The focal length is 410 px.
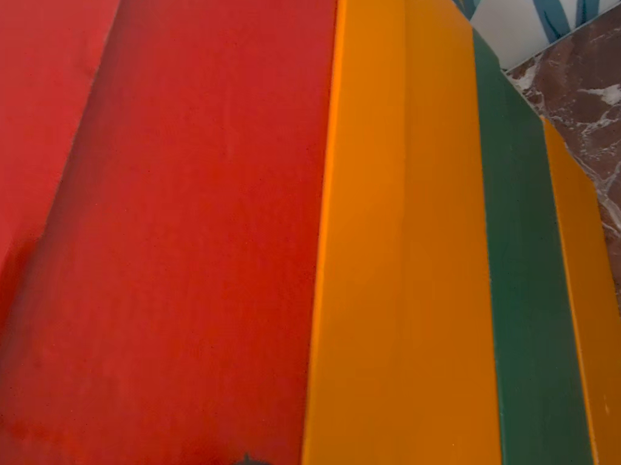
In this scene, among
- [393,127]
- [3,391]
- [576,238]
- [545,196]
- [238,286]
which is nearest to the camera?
[3,391]

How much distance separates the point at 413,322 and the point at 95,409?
0.119 meters

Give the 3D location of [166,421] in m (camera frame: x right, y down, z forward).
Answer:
(-0.031, 0.038, 0.083)

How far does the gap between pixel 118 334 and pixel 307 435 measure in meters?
0.060

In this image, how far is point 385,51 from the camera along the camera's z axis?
18.9 centimetres

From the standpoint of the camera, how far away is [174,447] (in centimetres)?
8.3

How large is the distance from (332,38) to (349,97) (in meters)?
0.023

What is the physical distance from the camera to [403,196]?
176 millimetres

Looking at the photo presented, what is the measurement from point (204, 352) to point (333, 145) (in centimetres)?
8.3

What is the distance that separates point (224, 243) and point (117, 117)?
1.53 inches

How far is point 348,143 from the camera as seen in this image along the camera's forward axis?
0.154 metres

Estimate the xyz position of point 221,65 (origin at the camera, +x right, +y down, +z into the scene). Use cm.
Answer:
(-2.7, -4.6, 12.0)

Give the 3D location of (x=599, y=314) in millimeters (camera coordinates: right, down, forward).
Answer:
(217, 60, 351)

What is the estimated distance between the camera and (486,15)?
0.523 meters

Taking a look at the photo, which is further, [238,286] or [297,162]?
[297,162]

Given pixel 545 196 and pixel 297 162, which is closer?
pixel 297 162

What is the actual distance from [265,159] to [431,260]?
0.300ft

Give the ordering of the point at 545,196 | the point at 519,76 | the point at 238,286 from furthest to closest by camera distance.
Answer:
the point at 519,76, the point at 545,196, the point at 238,286

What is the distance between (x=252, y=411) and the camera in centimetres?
10.0

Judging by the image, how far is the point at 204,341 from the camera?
0.095 meters

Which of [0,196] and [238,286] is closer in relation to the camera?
[0,196]

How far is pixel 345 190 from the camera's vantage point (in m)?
0.148

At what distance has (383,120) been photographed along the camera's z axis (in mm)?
176
